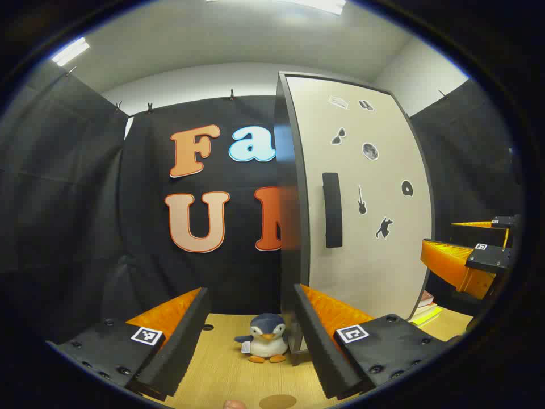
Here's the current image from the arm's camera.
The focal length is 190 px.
Query: how far away is the small penguin toy at (264, 338) from the camera in this shot
Result: Around 35.4 cm.
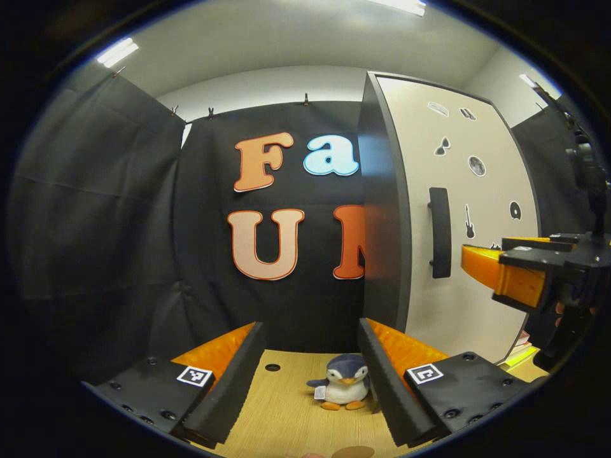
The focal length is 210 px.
Query: how far away is the small penguin plush at (342, 381) from the camera in this shot
Result: Around 32.2 cm.
